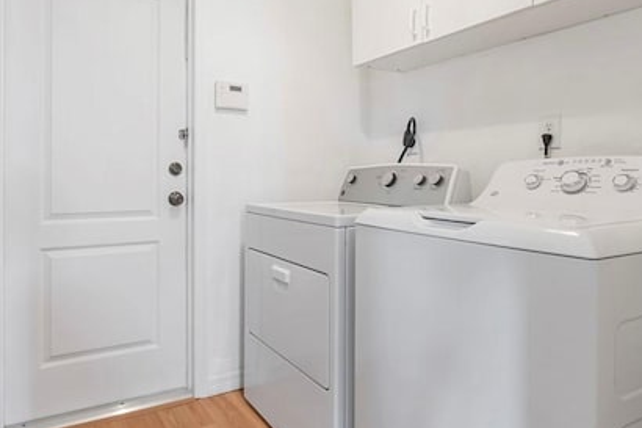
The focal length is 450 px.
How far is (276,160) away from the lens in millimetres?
2178

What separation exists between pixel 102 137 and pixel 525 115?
1688mm

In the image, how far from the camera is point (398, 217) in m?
1.15

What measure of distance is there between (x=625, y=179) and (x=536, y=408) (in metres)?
0.69

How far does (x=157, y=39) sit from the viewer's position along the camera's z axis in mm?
1893

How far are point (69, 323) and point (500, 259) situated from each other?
1684 mm

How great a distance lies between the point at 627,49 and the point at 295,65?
4.45 ft

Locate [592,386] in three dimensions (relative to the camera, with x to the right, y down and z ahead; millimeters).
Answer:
(439, 275, 803)

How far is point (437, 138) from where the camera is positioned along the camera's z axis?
2.06m

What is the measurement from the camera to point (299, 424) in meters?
1.63

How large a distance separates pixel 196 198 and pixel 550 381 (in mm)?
1506

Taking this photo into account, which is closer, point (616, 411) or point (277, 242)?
point (616, 411)

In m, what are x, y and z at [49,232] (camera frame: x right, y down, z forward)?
(-1.10, 0.07, 1.74)

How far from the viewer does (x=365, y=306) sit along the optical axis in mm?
1274

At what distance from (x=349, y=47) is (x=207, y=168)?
105 cm

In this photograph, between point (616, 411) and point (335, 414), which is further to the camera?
point (335, 414)

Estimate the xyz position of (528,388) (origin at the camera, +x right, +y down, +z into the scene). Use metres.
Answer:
(0.37, 0.31, 0.89)

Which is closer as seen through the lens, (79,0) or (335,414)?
(335,414)

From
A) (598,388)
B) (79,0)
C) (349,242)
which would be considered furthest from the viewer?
(79,0)

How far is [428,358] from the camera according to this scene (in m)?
1.09

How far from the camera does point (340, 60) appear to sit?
92.3 inches

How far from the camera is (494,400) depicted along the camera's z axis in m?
0.95

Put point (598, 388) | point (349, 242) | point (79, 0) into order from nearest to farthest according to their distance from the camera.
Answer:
1. point (598, 388)
2. point (349, 242)
3. point (79, 0)
